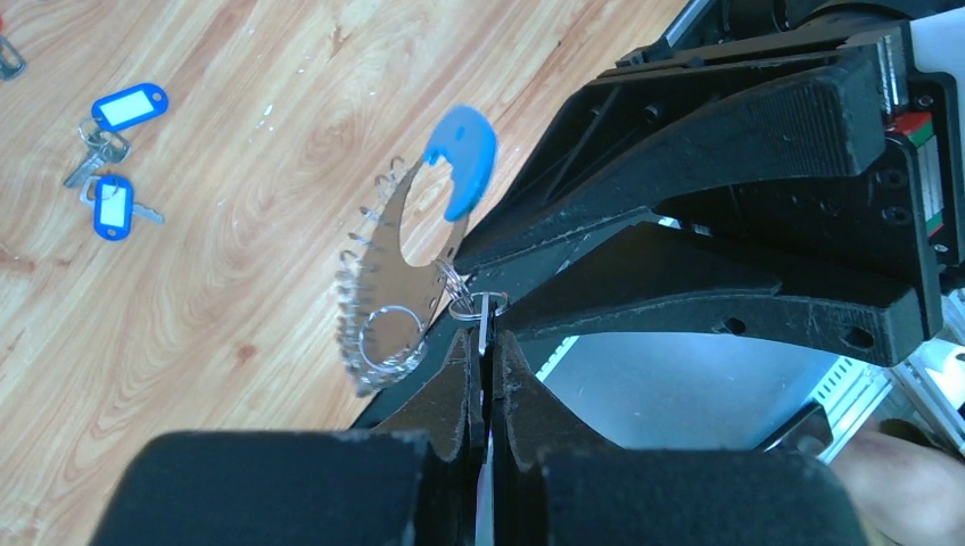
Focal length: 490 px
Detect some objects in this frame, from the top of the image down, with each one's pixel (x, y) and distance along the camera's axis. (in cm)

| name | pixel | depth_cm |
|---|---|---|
| blue key tag | [135, 105] | 34.0 |
| silver key | [105, 148] | 34.3 |
| silver key | [85, 195] | 34.8 |
| blue key tag | [114, 199] | 35.1 |

